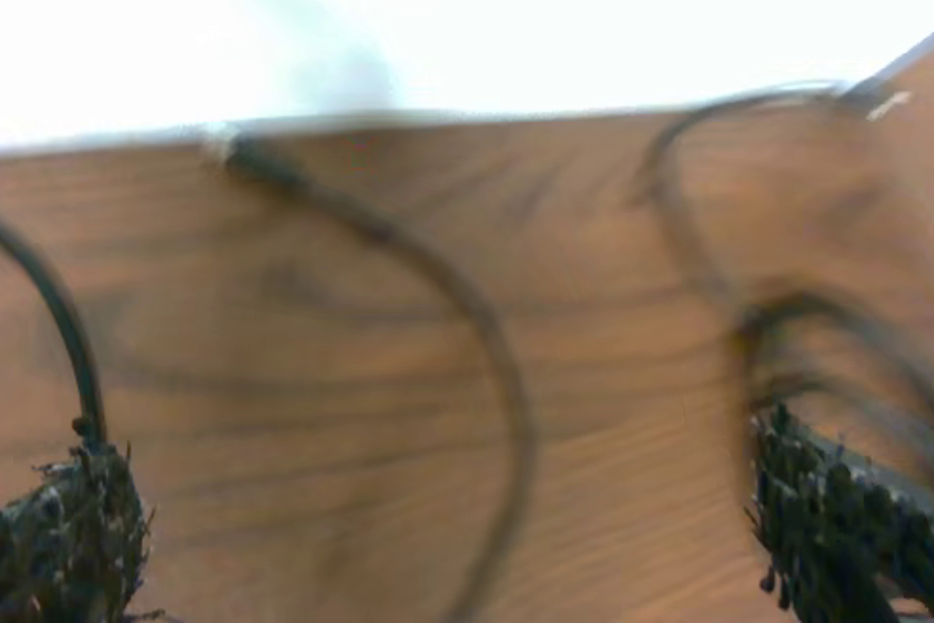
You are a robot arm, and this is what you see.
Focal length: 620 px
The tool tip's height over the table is 5 in.
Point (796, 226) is 0 in above the table.
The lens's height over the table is 9 in.
